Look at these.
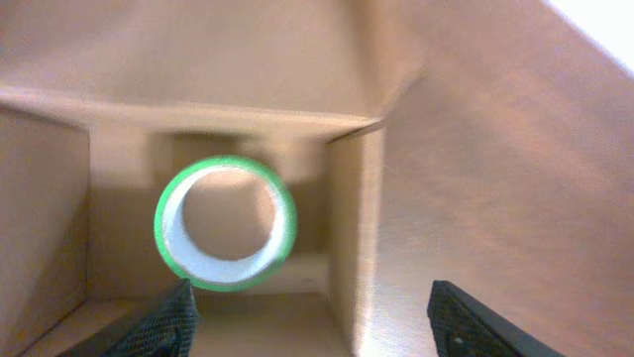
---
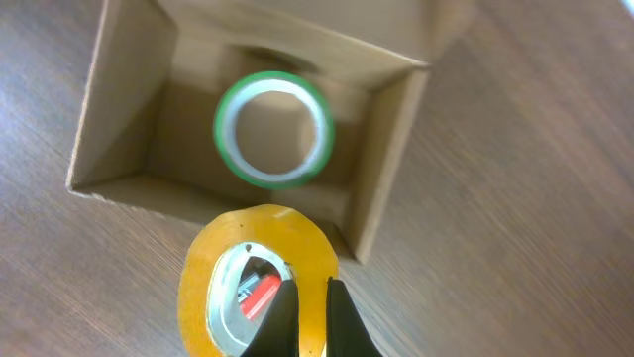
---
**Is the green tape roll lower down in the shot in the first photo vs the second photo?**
yes

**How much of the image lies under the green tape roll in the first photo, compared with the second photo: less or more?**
less

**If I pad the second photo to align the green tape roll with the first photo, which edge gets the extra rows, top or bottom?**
top

